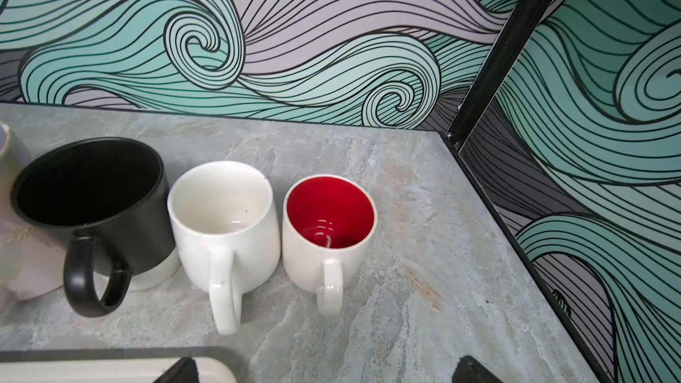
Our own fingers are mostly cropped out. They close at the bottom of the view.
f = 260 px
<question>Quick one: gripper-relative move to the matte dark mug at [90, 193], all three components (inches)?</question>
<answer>8 in to the left; 1 in up; 6 in forward.</answer>
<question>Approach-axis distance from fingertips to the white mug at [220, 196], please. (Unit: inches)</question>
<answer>7 in.</answer>
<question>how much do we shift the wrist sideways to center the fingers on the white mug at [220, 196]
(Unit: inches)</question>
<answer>4 in to the left.</answer>
